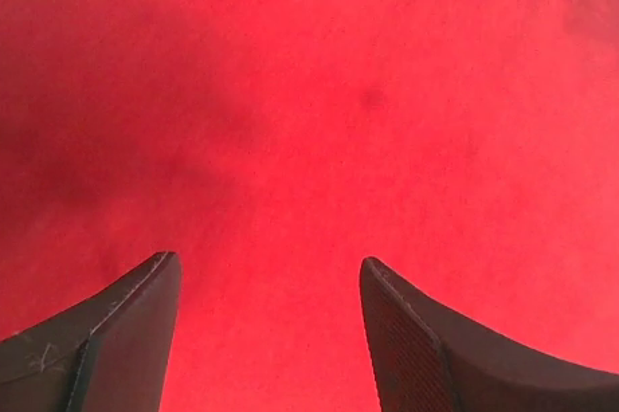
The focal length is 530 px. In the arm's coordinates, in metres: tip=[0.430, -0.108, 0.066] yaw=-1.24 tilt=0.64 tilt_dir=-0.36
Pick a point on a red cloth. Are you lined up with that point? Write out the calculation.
Red cloth: at (273, 78)
Going straight down, the gripper lands at: (209, 206)
Error right in the image ≈ 0.025 m
Error up in the image ≈ 0.044 m
Image right, in the arm's axes = (cos(yaw), sin(yaw)) = (cos(-1.24), sin(-1.24)) = (0.325, -0.946)
Image up, in the arm's axes = (-sin(yaw), cos(yaw)) = (0.946, 0.325)
Move = error right × image right + error up × image up = 0.025 × (0.325, -0.946) + 0.044 × (0.946, 0.325) = (0.050, -0.009) m
New position = tip + move = (0.430, -0.108) + (0.050, -0.009) = (0.480, -0.117) m
Distance to move = √(0.050² + (-0.009)²) = 0.051 m
Lined up (within 0.02 m)? 0.051 ≥ 0.02, so no
